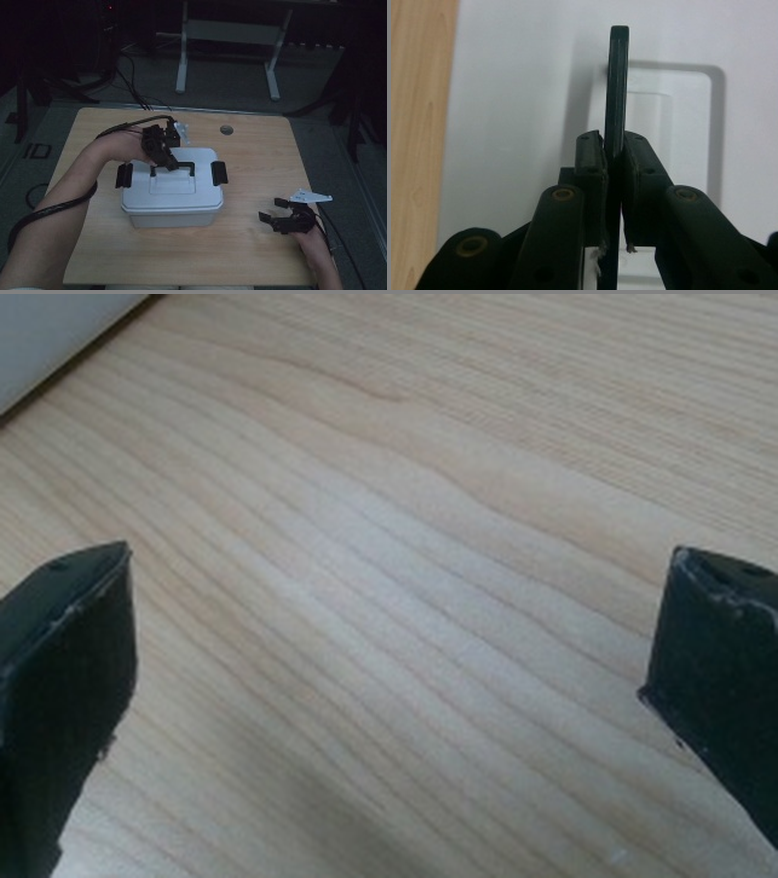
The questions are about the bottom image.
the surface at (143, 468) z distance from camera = 17.6 centimetres
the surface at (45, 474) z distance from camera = 18.0 centimetres
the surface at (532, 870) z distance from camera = 11.3 centimetres
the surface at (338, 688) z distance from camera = 13.4 centimetres
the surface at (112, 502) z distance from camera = 17.0 centimetres
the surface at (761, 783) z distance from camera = 8.3 centimetres
